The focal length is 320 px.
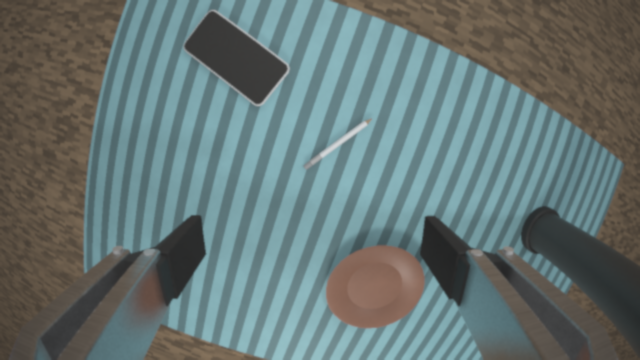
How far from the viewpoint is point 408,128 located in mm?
437

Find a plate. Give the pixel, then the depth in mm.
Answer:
[375,286], 494 mm

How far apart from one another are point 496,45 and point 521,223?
90.3cm

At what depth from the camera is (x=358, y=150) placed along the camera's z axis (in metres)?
0.44

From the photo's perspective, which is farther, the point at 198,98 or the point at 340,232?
the point at 340,232

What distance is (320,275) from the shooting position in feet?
1.61

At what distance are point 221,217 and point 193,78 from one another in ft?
0.69

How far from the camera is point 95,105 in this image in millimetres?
1054

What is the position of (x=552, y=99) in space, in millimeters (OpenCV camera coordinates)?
(1029, -356, 1099)

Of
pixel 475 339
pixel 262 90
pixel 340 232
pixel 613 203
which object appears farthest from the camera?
pixel 613 203

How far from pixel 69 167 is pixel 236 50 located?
4.107 ft

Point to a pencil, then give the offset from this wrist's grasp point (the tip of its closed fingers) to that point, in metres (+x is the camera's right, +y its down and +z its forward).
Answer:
(337, 144), offset (0.028, -0.077, 0.283)

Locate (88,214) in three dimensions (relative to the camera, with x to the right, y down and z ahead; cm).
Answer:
(-41.4, 6.2, 45.5)

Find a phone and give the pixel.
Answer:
(236, 57)

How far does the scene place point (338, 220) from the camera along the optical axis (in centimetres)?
46.8

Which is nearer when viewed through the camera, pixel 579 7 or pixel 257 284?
pixel 257 284

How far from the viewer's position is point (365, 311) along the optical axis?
503mm

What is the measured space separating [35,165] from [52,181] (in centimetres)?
14.6

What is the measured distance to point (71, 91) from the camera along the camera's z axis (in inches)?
40.62

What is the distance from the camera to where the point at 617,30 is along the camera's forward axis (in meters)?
1.00
